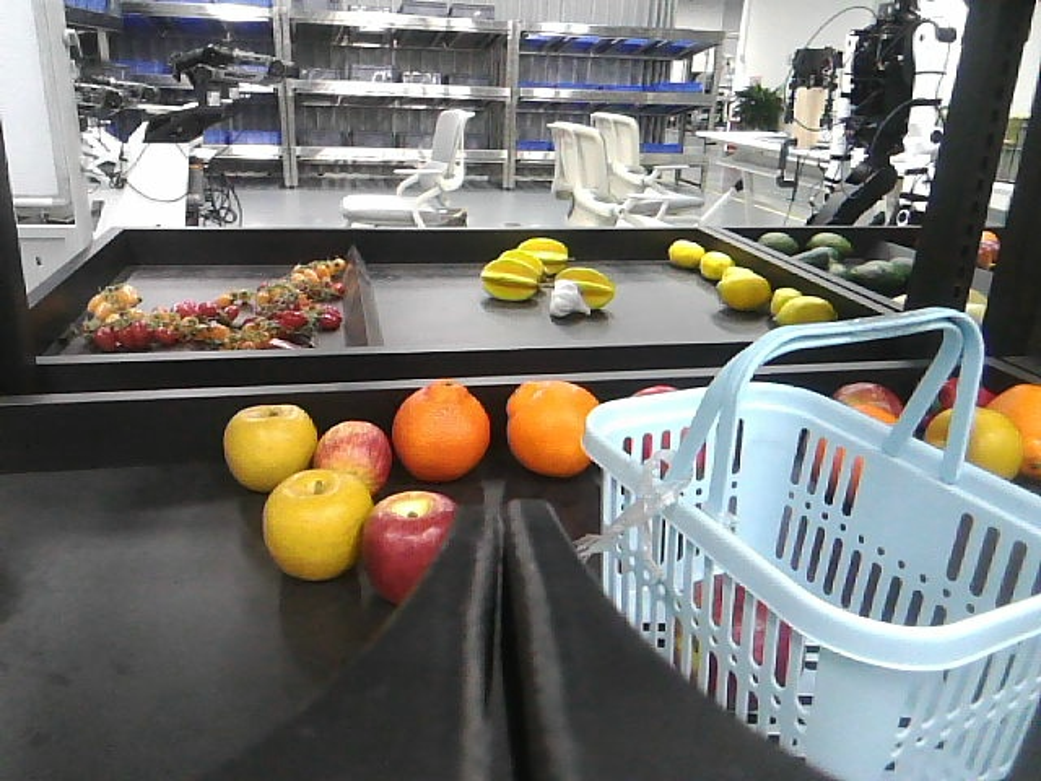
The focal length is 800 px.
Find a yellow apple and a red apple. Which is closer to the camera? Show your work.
Yellow apple: pixel (269, 438), depth ≈ 71.0 cm
Red apple: pixel (407, 527), depth ≈ 56.7 cm
Comparison: 56.7 < 71.0
Closer: red apple
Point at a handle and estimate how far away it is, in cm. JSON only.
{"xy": [963, 342], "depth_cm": 47.0}
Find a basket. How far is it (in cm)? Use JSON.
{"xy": [833, 573], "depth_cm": 59.5}
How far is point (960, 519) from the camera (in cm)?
49.4
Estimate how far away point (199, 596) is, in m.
0.591
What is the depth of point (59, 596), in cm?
58.3
